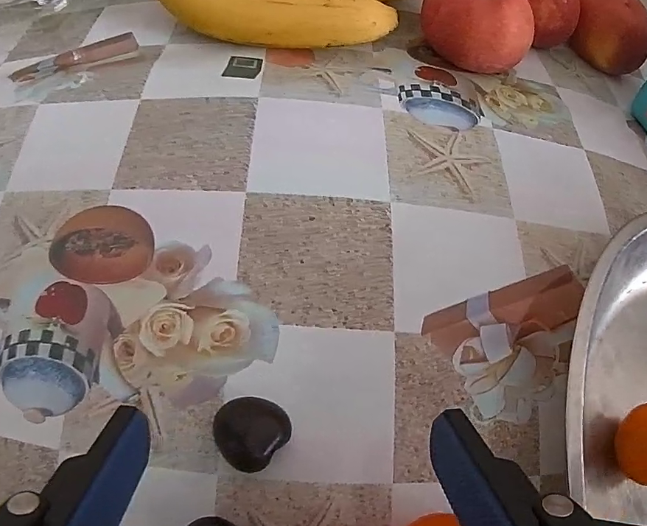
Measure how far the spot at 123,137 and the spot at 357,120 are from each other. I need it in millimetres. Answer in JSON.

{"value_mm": 124}

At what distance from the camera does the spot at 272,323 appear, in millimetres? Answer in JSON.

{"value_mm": 181}

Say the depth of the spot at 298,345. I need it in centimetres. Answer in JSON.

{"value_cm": 18}

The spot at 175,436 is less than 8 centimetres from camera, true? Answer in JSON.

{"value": false}

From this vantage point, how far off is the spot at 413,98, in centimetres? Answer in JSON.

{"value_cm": 25}

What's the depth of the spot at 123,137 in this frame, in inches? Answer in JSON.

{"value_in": 8}

